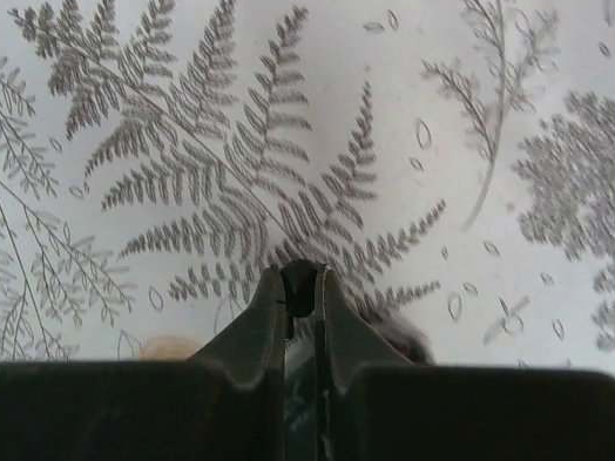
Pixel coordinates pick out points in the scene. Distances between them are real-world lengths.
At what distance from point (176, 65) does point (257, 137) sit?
33 mm

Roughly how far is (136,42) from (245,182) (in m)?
0.053

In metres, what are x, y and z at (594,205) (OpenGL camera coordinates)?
(0.088, 0.008, -0.140)

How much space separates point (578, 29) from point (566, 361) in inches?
4.25

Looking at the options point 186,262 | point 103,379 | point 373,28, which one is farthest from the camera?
point 186,262

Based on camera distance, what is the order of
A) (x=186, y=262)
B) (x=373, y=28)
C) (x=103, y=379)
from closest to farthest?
(x=103, y=379) → (x=373, y=28) → (x=186, y=262)

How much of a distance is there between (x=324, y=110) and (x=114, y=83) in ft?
0.218

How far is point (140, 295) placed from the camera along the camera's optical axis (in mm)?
168

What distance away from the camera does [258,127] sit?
0.468ft

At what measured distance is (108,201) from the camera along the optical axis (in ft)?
0.514

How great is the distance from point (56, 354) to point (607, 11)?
21.9cm

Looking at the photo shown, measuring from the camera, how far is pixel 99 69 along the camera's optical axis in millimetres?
142

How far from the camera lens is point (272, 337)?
0.091 m

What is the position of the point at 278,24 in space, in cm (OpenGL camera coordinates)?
(-0.8, 6.0, -13.2)

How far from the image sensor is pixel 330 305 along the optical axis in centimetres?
10.9

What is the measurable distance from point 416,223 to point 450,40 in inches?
2.18

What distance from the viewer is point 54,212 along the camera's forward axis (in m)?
0.160

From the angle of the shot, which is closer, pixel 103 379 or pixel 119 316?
pixel 103 379

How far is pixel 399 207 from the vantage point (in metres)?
0.147

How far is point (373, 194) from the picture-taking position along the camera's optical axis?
5.76 inches

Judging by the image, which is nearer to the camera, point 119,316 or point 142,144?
point 142,144

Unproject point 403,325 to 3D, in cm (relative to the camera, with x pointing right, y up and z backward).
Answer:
(3.3, -3.3, -16.1)

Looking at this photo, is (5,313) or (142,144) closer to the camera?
(142,144)
